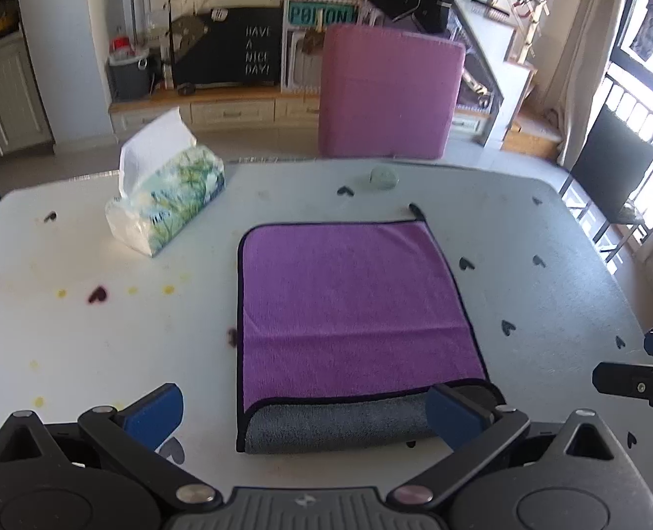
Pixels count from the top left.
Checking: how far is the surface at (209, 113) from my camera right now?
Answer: 1.90 metres
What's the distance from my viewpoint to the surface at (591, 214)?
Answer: 1.91 metres
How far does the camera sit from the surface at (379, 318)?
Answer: 0.44 metres
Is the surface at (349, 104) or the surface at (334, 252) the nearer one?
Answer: the surface at (334, 252)
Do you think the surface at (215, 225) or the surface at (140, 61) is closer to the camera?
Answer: the surface at (215, 225)
